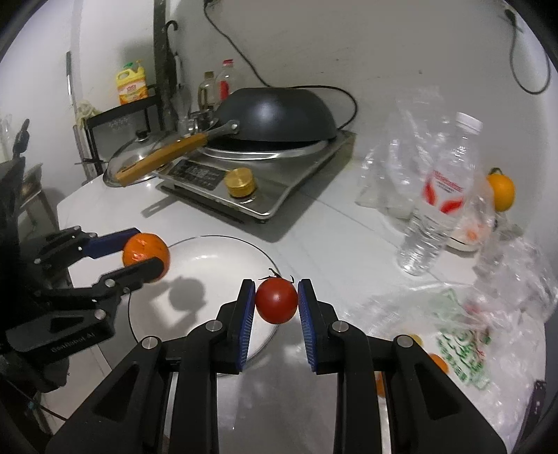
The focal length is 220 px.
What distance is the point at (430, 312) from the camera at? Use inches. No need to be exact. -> 8 inches.
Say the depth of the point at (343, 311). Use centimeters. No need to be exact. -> 23 centimeters.
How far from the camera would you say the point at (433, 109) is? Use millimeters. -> 272 millimeters.
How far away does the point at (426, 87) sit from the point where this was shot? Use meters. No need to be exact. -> 0.35 meters.
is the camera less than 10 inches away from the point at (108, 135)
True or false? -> False.
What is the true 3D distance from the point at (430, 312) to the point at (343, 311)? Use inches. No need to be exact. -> 4 inches.
